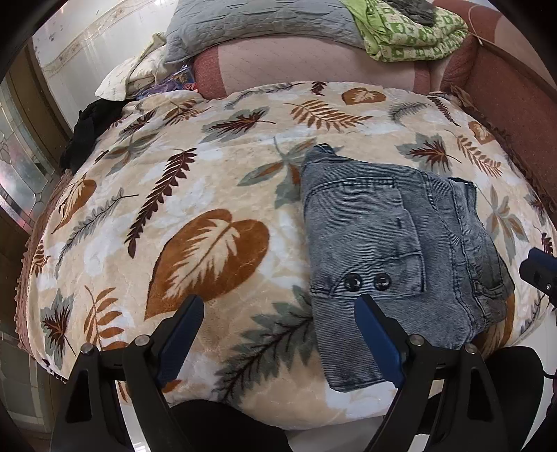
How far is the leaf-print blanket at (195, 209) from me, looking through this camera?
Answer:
Seen from the camera, the leaf-print blanket at (195, 209) lies at a depth of 26.7 centimetres.
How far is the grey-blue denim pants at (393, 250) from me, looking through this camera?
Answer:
Seen from the camera, the grey-blue denim pants at (393, 250) lies at a depth of 15.6 centimetres.
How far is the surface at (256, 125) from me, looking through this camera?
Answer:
Seen from the camera, the surface at (256, 125) lies at a depth of 37.0 centimetres.
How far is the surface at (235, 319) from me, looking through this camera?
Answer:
Seen from the camera, the surface at (235, 319) lies at a depth of 18.4 centimetres.
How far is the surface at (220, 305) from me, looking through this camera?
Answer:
Seen from the camera, the surface at (220, 305) lies at a depth of 19.1 centimetres.
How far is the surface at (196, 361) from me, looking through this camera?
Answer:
Seen from the camera, the surface at (196, 361) lies at a depth of 16.7 centimetres.
